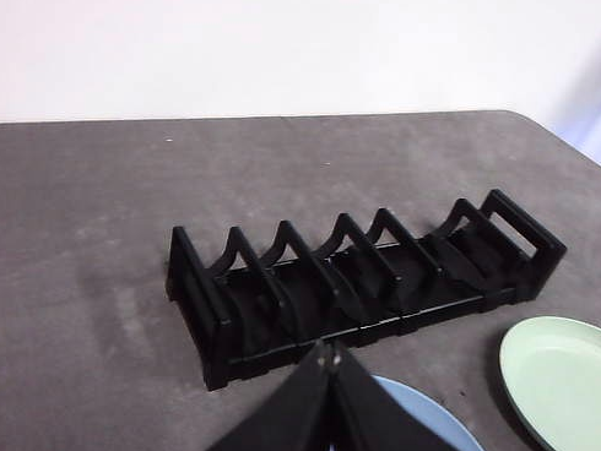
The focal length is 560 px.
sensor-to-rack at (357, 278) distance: 21.6 inches
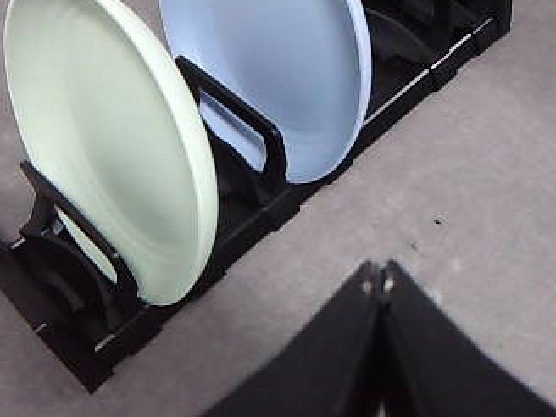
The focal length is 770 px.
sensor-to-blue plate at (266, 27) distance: 20.2 inches
